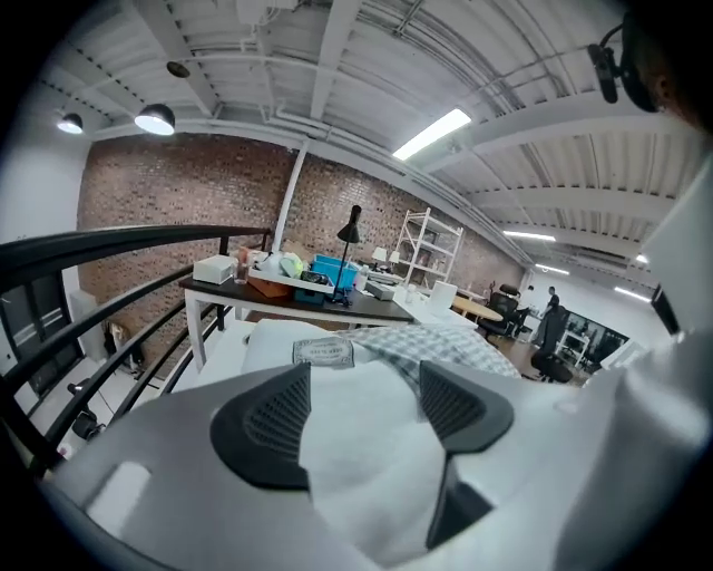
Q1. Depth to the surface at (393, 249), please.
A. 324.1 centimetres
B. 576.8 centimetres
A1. A. 324.1 centimetres

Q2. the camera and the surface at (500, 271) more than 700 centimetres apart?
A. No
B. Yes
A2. A. No

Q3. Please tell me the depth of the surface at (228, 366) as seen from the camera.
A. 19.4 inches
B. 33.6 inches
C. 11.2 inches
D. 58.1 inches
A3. C. 11.2 inches

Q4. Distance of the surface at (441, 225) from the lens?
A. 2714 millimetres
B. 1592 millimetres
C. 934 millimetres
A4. A. 2714 millimetres

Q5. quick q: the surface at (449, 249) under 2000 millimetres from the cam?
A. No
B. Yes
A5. A. No

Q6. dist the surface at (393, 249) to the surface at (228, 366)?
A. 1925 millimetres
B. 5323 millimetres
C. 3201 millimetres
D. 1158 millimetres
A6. C. 3201 millimetres

